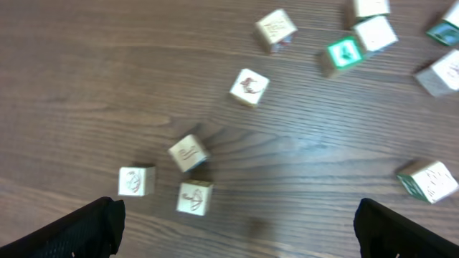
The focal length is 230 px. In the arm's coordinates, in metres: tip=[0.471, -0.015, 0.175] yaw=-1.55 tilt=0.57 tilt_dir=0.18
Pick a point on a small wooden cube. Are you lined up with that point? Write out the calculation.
Small wooden cube: at (193, 203)
Going straight down, the gripper lands at: (244, 174)
Gap right in the image ≈ -0.052 m
Gap up in the image ≈ -0.029 m
Image right, in the arm's axes = (cos(yaw), sin(yaw)) = (cos(-1.55), sin(-1.55)) = (0.021, -1.000)
Image up, in the arm's axes = (-sin(yaw), cos(yaw)) = (1.000, 0.021)
Move = gap right × image right + gap up × image up = -0.052 × (0.021, -1.000) + (-0.029) × (1.000, 0.021) = (-0.030, 0.051) m
Goal = tip + move = (0.471, -0.015) + (-0.030, 0.051) = (0.441, 0.036) m
Length of the move = √((-0.030)² + 0.051²) = 0.059 m
Lined up (within 0.02 m)? 0.059 ≥ 0.02, so no
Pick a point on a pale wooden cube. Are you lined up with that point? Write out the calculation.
Pale wooden cube: at (136, 180)
Going straight down, the gripper lands at: (244, 174)
Gap right in the image ≈ -0.116 m
Gap up in the image ≈ -0.008 m
Image right, in the arm's axes = (cos(yaw), sin(yaw)) = (cos(-1.55), sin(-1.55)) = (0.021, -1.000)
Image up, in the arm's axes = (-sin(yaw), cos(yaw)) = (1.000, 0.021)
Move = gap right × image right + gap up × image up = -0.116 × (0.021, -1.000) + (-0.008) × (1.000, 0.021) = (-0.010, 0.116) m
Goal = tip + move = (0.471, -0.015) + (-0.010, 0.116) = (0.461, 0.101) m
Length of the move = √((-0.010)² + 0.116²) = 0.116 m
Lined up (within 0.02 m)? 0.116 ≥ 0.02, so no
